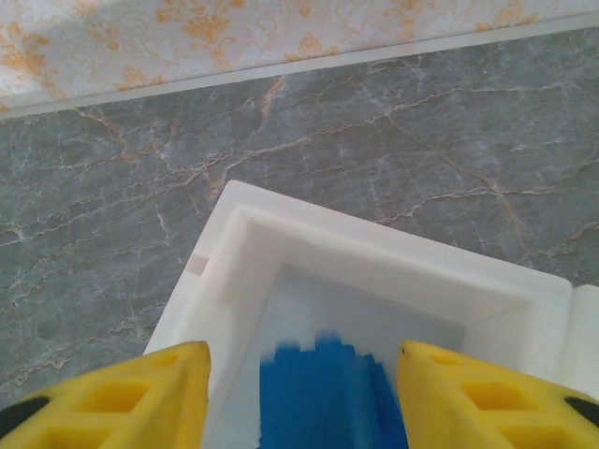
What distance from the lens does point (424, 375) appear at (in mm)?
75

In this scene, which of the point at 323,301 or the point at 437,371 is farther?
the point at 323,301

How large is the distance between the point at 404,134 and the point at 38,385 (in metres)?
0.258

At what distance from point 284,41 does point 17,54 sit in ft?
0.645

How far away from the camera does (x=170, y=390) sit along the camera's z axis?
0.067 m

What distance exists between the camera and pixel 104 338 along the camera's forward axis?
207 millimetres

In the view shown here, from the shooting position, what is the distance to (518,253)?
190mm

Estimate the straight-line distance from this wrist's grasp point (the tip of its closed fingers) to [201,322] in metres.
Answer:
0.053

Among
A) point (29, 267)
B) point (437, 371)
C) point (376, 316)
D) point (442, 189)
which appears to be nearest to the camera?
point (437, 371)

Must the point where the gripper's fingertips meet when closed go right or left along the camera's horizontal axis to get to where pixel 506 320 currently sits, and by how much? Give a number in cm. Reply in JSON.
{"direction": "right", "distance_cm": 6.6}

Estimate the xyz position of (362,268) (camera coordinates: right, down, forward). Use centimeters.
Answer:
(2.4, 1.9, 14.6)

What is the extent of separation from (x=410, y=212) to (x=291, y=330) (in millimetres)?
92

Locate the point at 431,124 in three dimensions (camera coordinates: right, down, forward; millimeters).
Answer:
(80, -60, 226)

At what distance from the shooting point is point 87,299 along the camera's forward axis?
0.218 metres

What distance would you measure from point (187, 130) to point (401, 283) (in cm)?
18.4

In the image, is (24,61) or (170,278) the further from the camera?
(24,61)

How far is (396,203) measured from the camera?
0.210 m

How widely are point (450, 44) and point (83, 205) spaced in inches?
10.76

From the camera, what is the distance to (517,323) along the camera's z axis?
0.113 metres

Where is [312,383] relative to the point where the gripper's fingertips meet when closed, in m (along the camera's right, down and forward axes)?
(0.002, 0.017, 0.024)

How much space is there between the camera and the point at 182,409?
0.073 metres

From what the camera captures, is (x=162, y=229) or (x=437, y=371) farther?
(x=162, y=229)

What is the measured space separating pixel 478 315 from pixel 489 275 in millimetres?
27

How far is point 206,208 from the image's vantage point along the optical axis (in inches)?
9.00

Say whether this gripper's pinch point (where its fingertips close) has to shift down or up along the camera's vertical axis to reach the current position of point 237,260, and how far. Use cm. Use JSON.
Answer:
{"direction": "up", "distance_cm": 2.0}

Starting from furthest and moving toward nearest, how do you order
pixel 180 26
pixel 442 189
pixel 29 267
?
pixel 180 26, pixel 29 267, pixel 442 189

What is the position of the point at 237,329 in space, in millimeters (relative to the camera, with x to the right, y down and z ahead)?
(-30, 50, 167)
